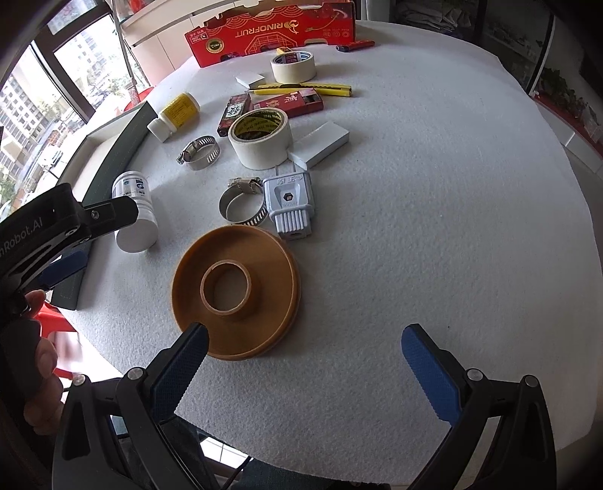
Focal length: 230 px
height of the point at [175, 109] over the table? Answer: 29 mm
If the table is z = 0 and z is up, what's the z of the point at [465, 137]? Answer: 0 mm
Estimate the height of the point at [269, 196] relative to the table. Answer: 16 mm
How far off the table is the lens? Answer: 135 mm
